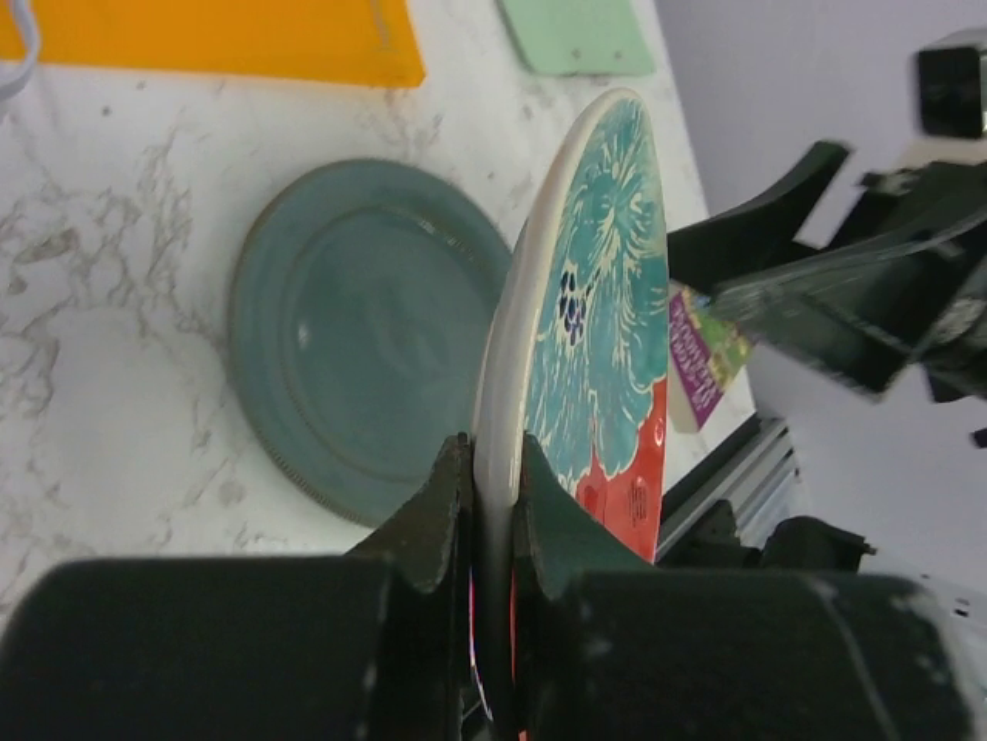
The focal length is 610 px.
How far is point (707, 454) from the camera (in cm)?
63.9
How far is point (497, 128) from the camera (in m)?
0.464
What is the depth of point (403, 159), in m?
0.397
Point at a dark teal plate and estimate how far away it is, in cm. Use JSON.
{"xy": [372, 270], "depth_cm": 35.3}
